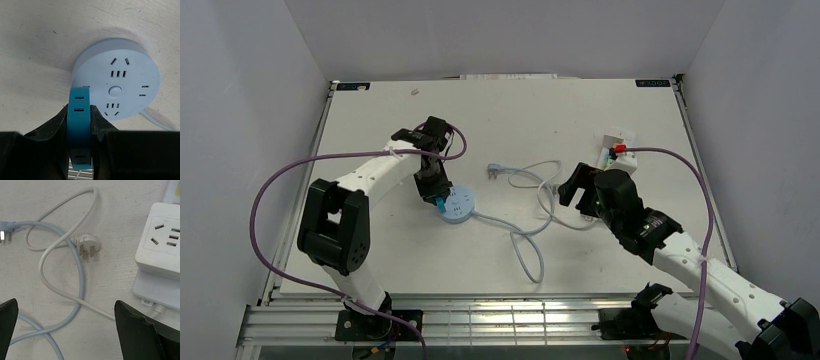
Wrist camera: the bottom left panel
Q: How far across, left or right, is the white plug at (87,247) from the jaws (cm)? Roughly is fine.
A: right 3 centimeters
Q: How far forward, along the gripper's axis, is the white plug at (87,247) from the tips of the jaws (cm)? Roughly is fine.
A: 13 centimeters
